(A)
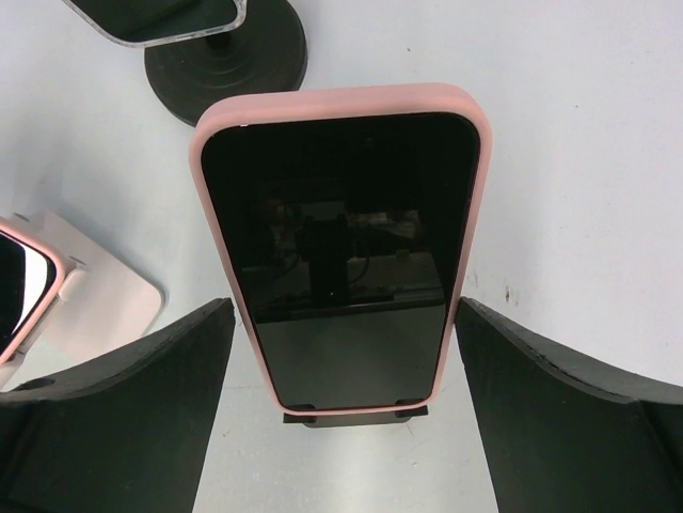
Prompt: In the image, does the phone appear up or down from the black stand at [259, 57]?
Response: Down

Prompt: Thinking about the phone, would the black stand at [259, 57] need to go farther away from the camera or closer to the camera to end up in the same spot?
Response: Closer

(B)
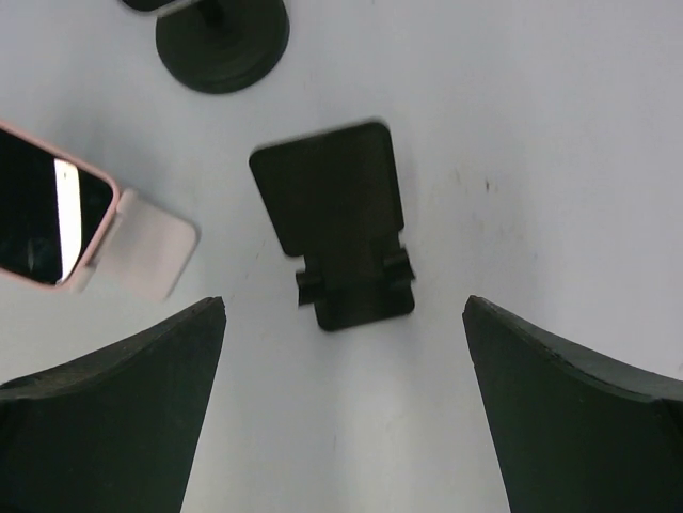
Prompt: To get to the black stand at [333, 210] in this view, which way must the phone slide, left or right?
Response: Right

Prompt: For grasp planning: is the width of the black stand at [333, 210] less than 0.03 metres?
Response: No

